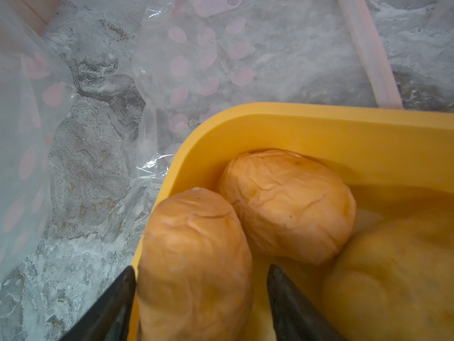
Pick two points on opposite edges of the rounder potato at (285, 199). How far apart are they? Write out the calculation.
True span ≈ 6.0 cm
Opposite edges: (274, 255), (296, 154)
Span in pixels = √((296 - 274)² + (255 - 154)²) = 103 px
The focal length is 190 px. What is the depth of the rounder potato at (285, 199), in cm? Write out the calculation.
Distance from the camera = focal length · true span / span in pixels = 190 · 6.0 / 103 = 11.1 cm
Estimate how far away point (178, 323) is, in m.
0.077
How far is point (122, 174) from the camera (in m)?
0.234
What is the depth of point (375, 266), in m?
0.084
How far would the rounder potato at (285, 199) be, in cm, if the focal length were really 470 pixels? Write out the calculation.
Distance from the camera = focal length · true span / span in pixels = 470 · 6.0 / 103 = 27.4 cm
